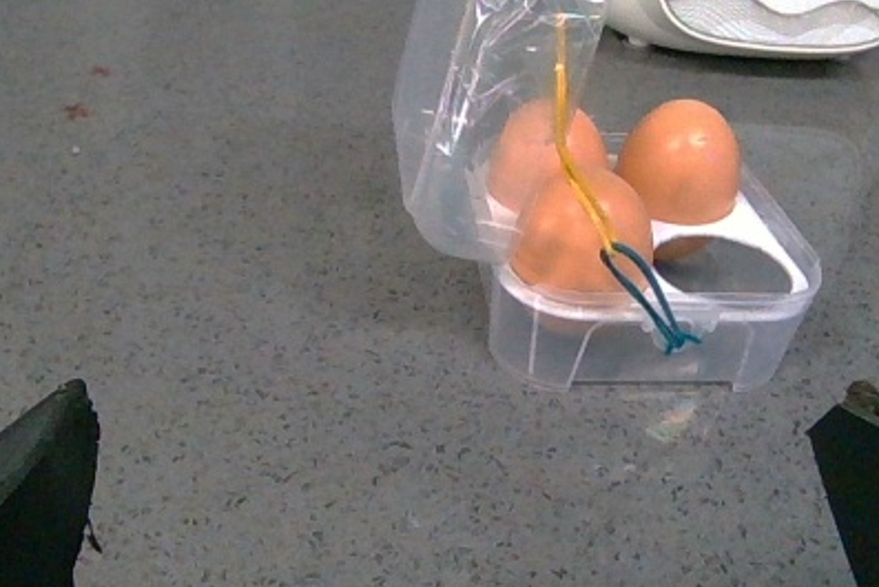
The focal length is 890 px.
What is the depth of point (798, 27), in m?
0.464
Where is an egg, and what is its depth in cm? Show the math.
Location: (680, 158)
Opposite edges: (648, 116), (725, 214)
Apparent span = √((725 − 648)² + (214 − 116)²) = 125 px
Real span ≈ 4.1 cm
Distance from the camera = focal length × real span ÷ apparent span = 890 × 4.1 ÷ 125 = 29.2 cm
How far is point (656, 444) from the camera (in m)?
0.247
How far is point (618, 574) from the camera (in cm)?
21.0
